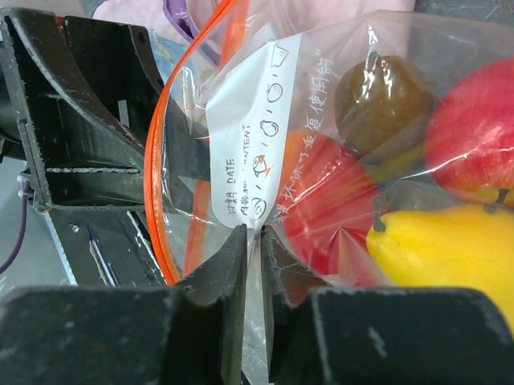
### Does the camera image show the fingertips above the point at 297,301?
Yes.

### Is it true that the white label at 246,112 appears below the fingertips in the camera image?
No.

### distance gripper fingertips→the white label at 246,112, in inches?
2.2 inches.

